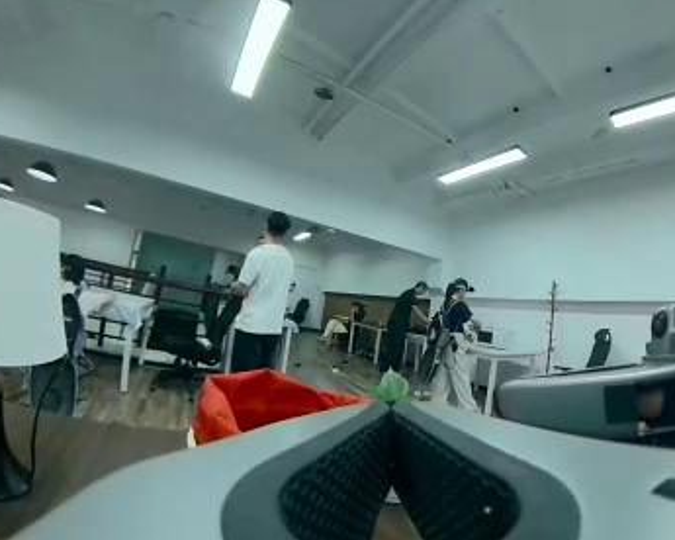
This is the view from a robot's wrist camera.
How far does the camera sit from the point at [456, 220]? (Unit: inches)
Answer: 198.9
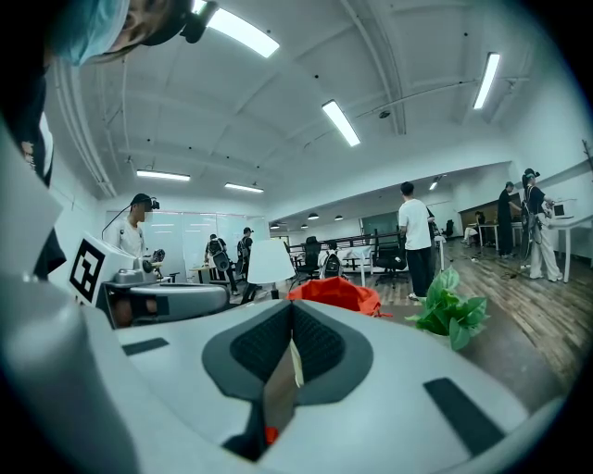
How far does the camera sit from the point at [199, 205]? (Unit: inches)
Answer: 156.5
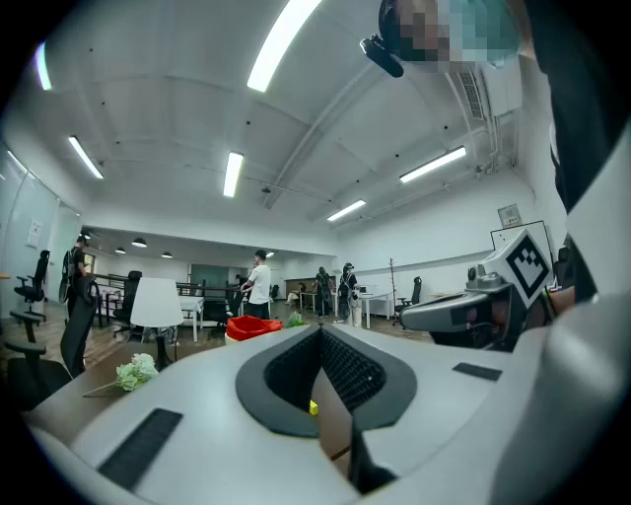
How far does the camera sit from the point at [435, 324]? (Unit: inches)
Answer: 5.0
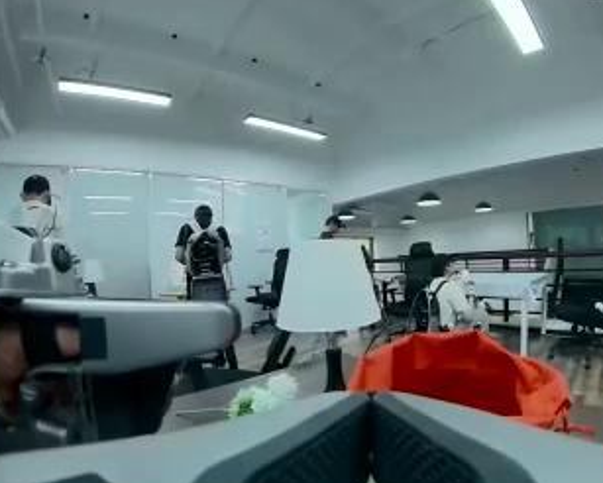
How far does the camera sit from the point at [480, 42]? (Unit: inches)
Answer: 110.2
